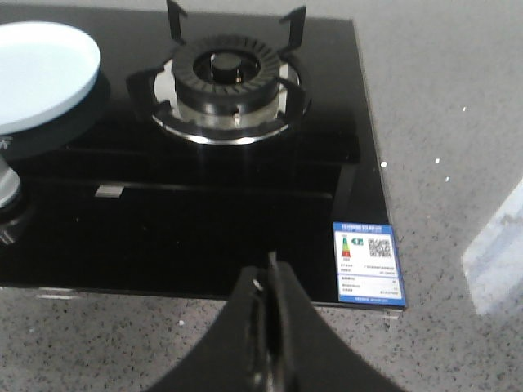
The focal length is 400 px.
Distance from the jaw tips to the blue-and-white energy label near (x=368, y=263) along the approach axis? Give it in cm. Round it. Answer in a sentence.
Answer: Moving straight along its axis, the tool tip reaches the level of the blue-and-white energy label near (x=368, y=263) after 16cm.
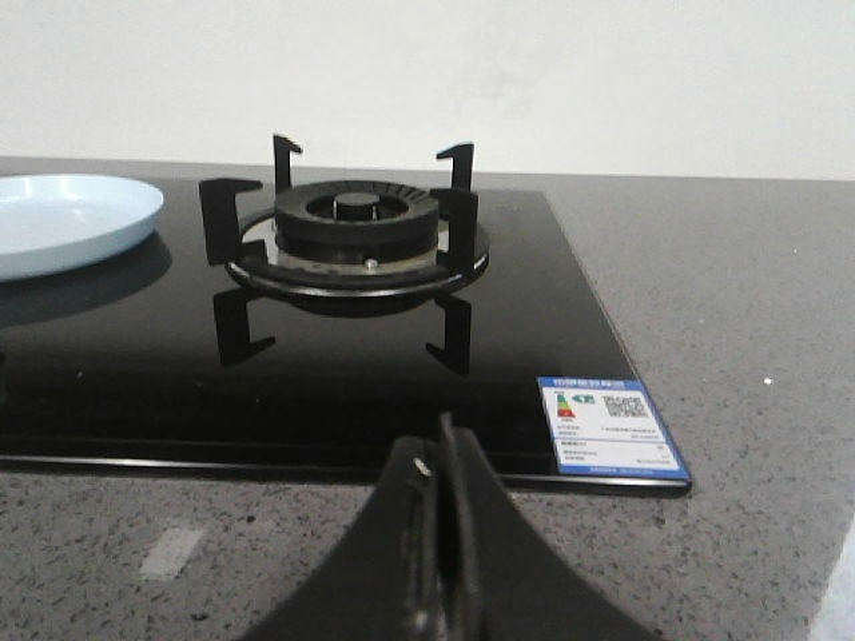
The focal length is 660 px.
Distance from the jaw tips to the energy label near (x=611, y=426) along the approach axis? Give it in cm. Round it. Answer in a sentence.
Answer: Moving straight along its axis, the tool tip reaches the level of the energy label near (x=611, y=426) after 13cm.
